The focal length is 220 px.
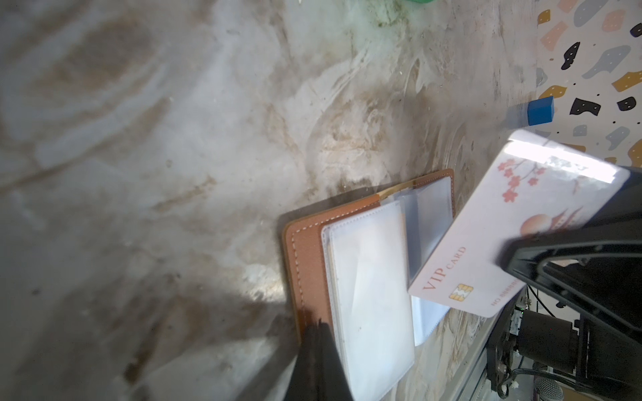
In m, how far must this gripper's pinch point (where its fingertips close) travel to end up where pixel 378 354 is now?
0.05

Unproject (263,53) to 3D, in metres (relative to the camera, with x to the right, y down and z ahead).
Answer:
(-0.020, -0.054, 0.082)

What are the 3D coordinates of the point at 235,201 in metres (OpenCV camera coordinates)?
(-0.028, -0.003, 0.078)

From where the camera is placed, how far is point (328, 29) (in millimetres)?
101

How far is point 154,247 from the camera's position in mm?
64

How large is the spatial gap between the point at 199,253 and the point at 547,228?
14.9 centimetres

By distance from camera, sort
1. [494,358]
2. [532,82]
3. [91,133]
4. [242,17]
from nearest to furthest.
1. [91,133]
2. [242,17]
3. [494,358]
4. [532,82]

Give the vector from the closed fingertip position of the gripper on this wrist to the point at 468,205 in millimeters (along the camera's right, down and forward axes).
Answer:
(70, -53, 8)

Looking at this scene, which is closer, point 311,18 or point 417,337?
point 311,18

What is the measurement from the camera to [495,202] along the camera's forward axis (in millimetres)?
101

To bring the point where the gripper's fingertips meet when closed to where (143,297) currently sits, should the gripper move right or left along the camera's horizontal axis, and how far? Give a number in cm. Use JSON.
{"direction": "left", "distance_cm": 4.8}

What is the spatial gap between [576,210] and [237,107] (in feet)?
0.48

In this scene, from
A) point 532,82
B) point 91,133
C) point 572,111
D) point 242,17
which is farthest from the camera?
point 572,111

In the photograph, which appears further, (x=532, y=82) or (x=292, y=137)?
(x=532, y=82)

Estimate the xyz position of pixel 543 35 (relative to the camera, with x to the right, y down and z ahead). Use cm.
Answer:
(47.4, -34.6, 47.5)

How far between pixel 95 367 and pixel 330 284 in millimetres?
76

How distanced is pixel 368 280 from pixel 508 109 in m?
0.35

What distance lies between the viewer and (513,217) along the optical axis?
0.10m

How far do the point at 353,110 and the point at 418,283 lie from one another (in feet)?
0.32

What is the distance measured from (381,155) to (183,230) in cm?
10.5

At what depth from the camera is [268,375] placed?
0.09m

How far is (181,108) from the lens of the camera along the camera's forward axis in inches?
2.63

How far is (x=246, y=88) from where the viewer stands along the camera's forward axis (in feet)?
0.26

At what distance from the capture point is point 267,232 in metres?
0.09

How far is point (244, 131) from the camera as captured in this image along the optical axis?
79 millimetres

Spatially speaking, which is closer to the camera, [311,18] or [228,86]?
[228,86]

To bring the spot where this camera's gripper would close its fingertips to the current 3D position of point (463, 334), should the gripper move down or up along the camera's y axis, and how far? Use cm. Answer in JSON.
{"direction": "down", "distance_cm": 6.8}
